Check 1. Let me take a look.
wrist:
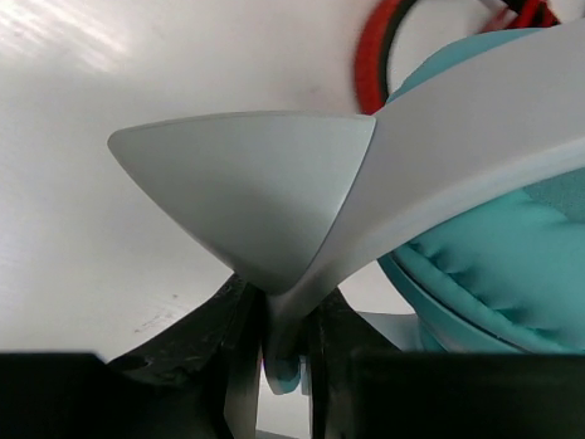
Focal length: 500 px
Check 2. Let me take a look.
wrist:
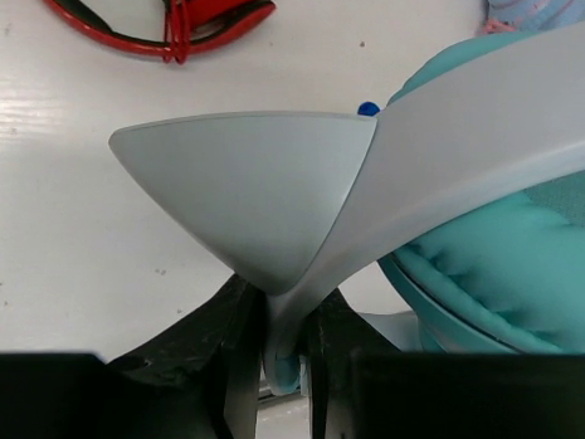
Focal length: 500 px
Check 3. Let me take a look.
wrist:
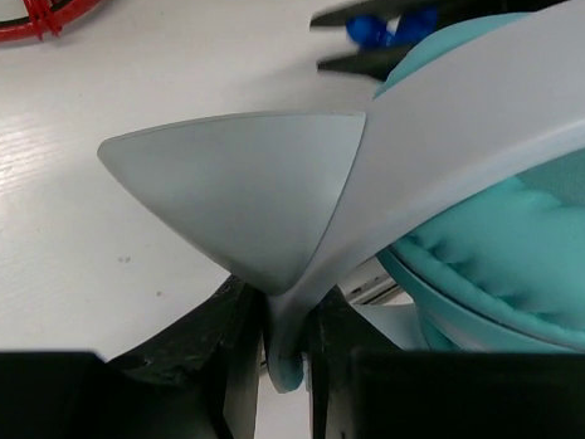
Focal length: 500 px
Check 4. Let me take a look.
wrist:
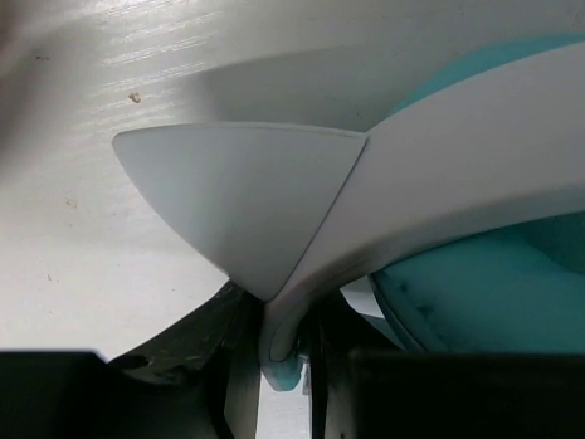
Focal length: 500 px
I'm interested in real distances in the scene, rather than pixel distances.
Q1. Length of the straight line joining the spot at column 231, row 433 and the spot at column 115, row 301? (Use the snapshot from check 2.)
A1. 35.5 cm

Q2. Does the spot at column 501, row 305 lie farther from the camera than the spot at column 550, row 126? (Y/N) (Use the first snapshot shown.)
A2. Y

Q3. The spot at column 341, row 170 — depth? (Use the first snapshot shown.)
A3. 9.3 cm

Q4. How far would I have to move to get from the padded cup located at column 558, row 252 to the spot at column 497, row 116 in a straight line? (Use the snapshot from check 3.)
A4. 3.4 cm

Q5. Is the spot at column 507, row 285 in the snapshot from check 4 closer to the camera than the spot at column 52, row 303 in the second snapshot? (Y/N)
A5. Y

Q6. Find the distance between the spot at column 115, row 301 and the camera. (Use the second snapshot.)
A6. 40.9 cm

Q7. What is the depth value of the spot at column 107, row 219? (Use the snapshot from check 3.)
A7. 39.4 cm

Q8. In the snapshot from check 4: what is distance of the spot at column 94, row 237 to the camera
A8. 15.4 cm

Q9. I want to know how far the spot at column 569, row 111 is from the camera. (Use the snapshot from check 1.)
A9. 7.0 cm

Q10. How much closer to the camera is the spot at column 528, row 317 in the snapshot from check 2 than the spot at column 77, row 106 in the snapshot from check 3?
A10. 28.2 cm

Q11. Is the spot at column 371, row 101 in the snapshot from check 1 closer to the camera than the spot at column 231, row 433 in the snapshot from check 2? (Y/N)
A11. N

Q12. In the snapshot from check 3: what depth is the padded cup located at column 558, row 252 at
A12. 9.5 cm

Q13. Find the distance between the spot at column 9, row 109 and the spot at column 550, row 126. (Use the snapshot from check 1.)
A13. 30.3 cm

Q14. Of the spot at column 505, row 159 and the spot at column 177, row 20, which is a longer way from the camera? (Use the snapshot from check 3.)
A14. the spot at column 177, row 20

